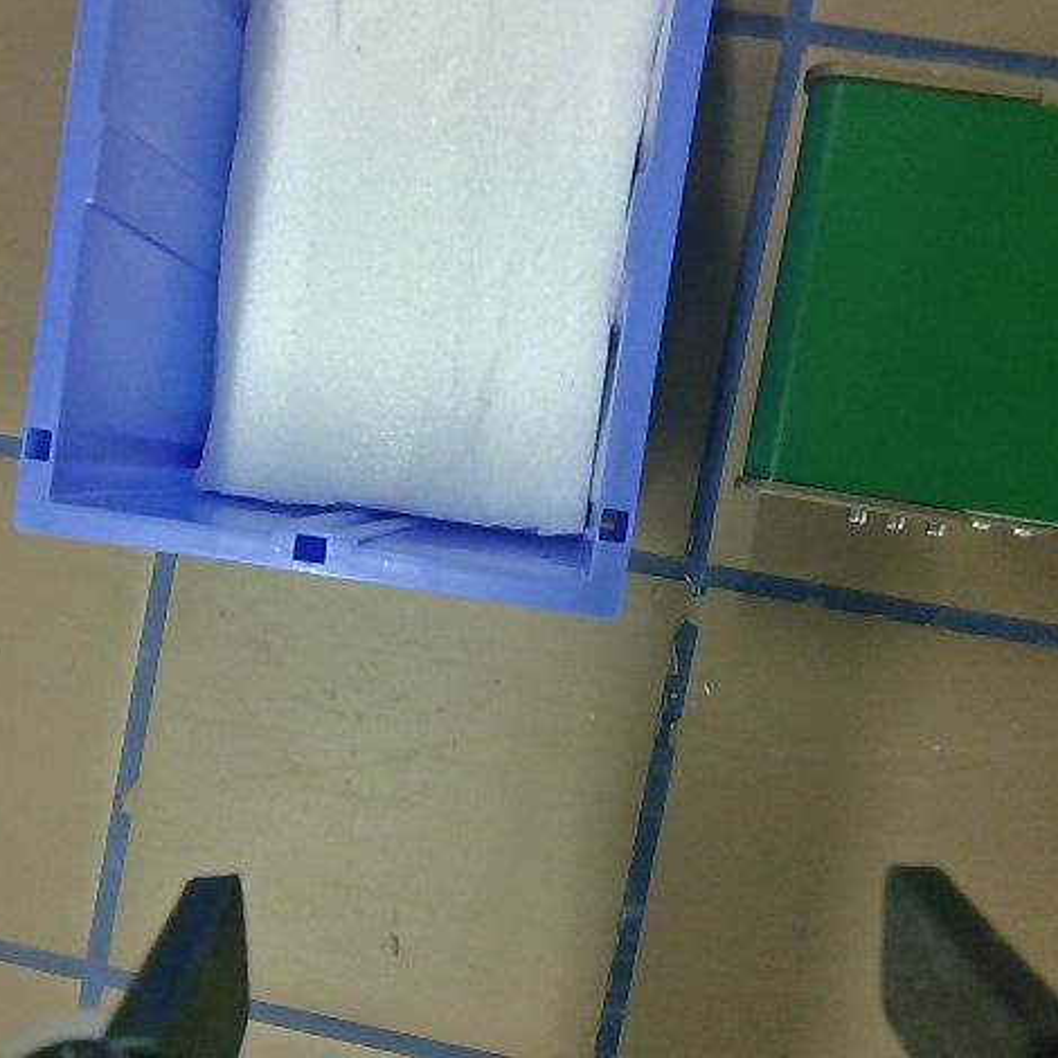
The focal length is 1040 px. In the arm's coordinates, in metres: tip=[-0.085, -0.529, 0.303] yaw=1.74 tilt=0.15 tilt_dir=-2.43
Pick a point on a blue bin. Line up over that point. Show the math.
Blue bin: at (120, 395)
Going straight down, the gripper lands at: (563, 661)
Error right in the picture ~ -0.159 m
Error up in the picture ~ 0.110 m
Picture right, in the arm's axes = (cos(yaw), sin(yaw)) = (cos(1.74), sin(1.74)) = (-0.168, 0.986)
Picture up, in the arm's axes = (-sin(yaw), cos(yaw)) = (-0.986, -0.168)
Move = error right * picture right + error up * picture up = -0.159 * (-0.168, 0.986) + 0.110 * (-0.986, -0.168) = (-0.082, -0.175) m
Goal = tip + move = (-0.085, -0.529) + (-0.082, -0.175) = (-0.167, -0.704) m
Distance to move = sqrt((-0.082)**2 + (-0.175)**2) = 0.193 m
Lined up already (within 0.02 m)? 0.193 >= 0.02, so no
